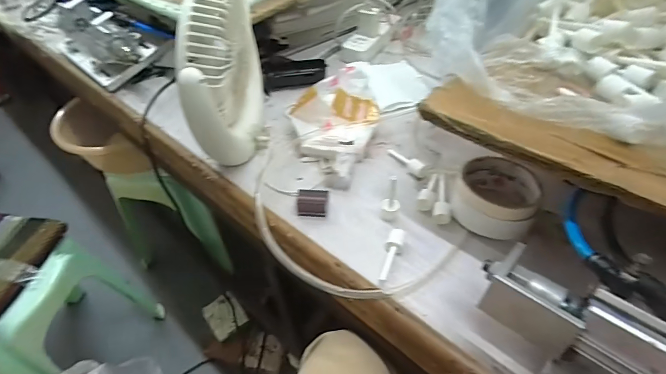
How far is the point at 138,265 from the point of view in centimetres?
121.7

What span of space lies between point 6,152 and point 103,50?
1.497 m

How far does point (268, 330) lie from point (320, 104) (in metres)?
0.674

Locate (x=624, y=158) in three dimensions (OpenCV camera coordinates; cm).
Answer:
(22.9, -2.3, 30.4)

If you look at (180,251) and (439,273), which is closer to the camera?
(439,273)

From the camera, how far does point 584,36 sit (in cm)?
36.6

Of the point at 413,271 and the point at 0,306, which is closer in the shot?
the point at 413,271

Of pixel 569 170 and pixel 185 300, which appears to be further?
pixel 185 300

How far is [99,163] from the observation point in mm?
890

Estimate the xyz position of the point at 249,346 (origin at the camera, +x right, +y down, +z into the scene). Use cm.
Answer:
(-23.2, 44.0, 98.7)

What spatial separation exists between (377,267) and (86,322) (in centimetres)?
111.8

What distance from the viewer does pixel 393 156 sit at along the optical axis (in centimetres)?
51.4

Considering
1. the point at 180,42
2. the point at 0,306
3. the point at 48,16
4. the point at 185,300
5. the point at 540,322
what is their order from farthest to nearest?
1. the point at 185,300
2. the point at 48,16
3. the point at 0,306
4. the point at 180,42
5. the point at 540,322

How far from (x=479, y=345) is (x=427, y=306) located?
5.4 centimetres

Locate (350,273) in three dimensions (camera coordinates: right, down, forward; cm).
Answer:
(1.7, 9.0, 38.4)

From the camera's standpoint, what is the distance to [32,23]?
0.884 m

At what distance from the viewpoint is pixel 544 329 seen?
27.3 centimetres

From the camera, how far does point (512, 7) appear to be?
1.577ft

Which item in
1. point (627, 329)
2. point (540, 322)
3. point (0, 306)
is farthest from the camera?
point (0, 306)

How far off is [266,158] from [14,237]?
2.115 ft

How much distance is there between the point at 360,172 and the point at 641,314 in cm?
31.1

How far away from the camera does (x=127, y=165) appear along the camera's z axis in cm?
92.2

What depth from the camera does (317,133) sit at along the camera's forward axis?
49.8 centimetres
